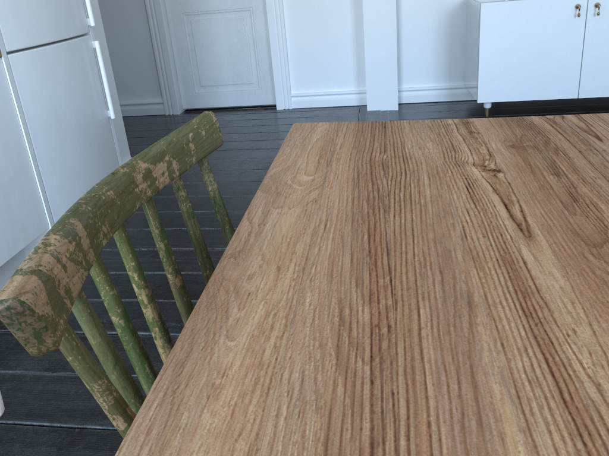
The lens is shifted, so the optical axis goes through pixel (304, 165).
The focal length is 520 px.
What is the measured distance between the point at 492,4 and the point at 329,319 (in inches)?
121

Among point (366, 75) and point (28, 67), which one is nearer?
point (28, 67)

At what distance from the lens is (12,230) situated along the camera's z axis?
1.85 meters

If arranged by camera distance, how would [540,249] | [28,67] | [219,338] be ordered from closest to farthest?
1. [219,338]
2. [540,249]
3. [28,67]

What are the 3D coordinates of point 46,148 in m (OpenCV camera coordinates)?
(-1.00, -0.07, 2.03)

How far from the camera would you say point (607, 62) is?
10.3ft

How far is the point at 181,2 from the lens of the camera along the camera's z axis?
397cm

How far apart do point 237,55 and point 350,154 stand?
336 centimetres

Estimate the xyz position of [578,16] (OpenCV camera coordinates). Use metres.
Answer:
(1.59, -0.87, 3.05)

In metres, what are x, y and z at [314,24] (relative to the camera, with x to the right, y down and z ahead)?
(0.07, -1.04, 3.84)

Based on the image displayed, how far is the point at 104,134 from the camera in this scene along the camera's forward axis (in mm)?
2447

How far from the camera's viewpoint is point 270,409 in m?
0.37

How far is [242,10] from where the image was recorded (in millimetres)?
3938

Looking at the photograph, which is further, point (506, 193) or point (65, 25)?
point (65, 25)

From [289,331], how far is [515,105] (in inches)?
140

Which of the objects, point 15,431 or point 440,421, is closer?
point 440,421

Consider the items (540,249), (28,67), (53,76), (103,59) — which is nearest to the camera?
(540,249)

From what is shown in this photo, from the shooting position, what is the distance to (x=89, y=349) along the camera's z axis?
5.11 ft

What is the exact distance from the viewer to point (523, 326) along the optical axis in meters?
0.43

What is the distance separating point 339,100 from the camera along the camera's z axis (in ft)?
13.1

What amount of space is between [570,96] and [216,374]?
338 cm

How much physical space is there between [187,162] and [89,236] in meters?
0.22

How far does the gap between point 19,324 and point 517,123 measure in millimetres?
858
